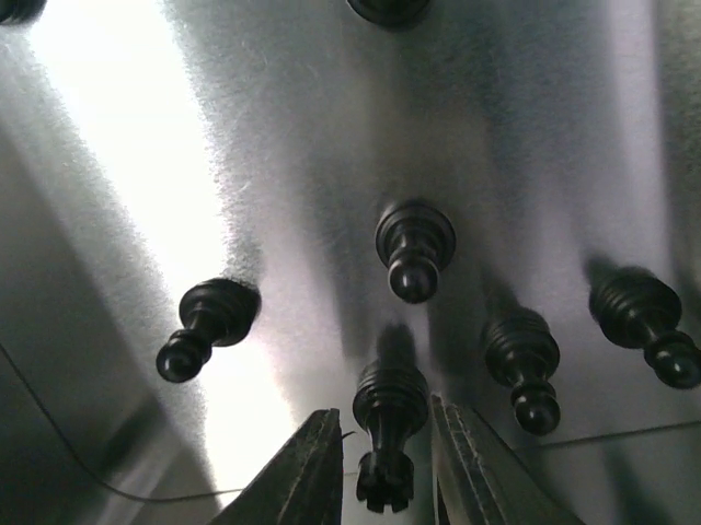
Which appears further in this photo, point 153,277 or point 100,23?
point 153,277

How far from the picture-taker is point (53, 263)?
0.111 m

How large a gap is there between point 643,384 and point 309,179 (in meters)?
0.088

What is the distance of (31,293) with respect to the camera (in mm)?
116

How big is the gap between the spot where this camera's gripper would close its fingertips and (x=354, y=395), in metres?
0.022

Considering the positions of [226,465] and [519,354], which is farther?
[226,465]

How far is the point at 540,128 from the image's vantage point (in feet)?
0.279

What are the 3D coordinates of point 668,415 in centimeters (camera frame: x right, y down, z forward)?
(7.6, 3.6, 10.5)

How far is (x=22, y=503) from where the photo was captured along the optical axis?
12.5 centimetres

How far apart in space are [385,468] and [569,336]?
1.95 inches

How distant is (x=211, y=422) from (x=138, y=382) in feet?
0.069

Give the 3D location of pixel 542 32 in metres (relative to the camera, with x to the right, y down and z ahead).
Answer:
(0.033, -0.040, 0.079)

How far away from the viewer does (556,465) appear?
0.110 metres

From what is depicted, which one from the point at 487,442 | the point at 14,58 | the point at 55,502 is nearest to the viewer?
the point at 487,442

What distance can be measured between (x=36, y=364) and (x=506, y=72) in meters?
0.130

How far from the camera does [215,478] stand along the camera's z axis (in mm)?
133

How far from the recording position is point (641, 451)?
0.344 feet

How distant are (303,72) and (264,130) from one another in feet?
0.044

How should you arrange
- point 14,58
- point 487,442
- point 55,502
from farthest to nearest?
point 55,502 → point 14,58 → point 487,442

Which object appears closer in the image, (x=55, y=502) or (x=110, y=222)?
(x=110, y=222)

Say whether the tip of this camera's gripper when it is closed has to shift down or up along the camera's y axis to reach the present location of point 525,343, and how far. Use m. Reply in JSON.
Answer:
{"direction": "up", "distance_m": 0.018}

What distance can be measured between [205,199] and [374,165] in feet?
0.118

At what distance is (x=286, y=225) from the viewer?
3.93 inches

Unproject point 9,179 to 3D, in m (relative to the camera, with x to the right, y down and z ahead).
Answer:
(-0.072, -0.017, 0.104)

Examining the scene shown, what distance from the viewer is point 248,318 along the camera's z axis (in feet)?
0.346

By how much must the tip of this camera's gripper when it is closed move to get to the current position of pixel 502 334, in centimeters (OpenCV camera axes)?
(2.3, -1.9, 0.4)

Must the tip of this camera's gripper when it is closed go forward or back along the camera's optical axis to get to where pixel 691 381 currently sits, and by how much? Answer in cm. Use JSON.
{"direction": "back", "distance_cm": 2.0}
